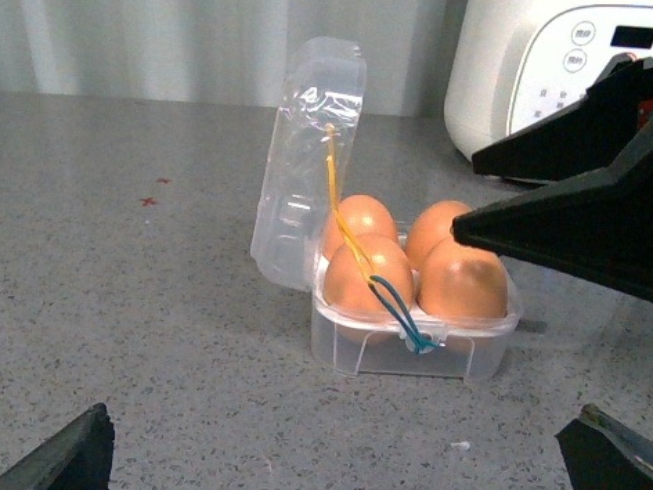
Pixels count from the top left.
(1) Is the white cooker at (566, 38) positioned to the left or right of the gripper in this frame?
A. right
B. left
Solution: A
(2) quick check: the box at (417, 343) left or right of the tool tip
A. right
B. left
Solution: A
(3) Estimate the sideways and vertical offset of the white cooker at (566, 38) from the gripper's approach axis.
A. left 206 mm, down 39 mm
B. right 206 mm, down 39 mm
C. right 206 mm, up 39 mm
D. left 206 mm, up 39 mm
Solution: C
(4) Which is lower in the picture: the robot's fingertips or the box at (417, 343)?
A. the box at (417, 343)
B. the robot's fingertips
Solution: B
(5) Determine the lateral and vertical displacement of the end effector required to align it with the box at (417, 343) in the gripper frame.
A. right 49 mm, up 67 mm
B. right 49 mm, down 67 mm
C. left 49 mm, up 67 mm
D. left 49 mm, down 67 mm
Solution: B
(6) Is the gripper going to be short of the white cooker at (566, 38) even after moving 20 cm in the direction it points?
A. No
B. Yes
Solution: B
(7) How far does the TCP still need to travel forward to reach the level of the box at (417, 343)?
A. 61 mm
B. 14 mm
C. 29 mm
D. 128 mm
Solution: D
